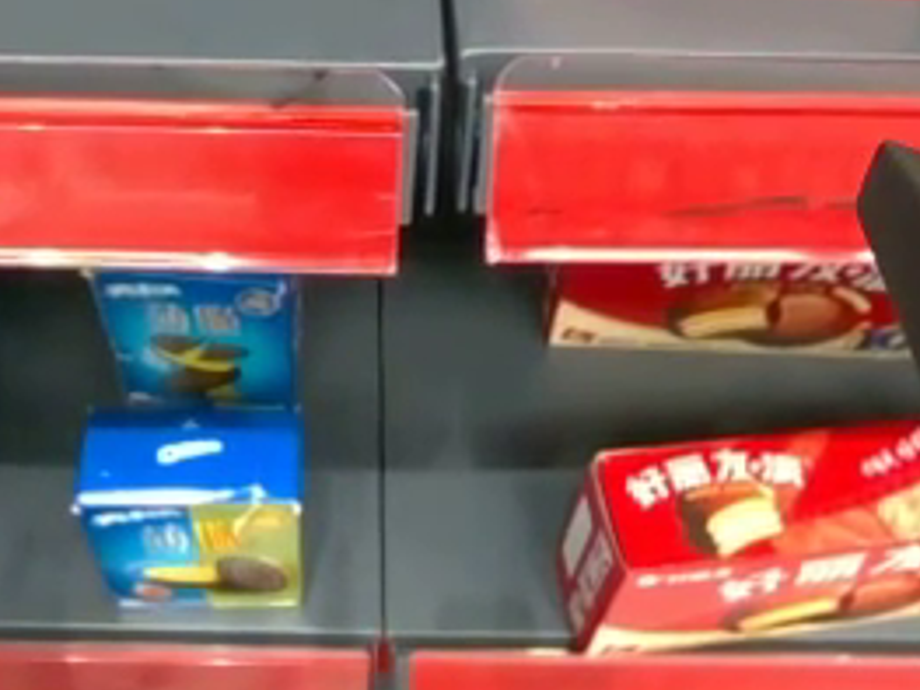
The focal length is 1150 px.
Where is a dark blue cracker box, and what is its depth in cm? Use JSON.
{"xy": [187, 492], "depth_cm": 48.5}
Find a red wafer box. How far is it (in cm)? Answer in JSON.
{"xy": [792, 530], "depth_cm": 49.1}
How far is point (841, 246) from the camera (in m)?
0.258
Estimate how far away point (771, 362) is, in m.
0.656
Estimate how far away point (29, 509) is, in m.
0.596
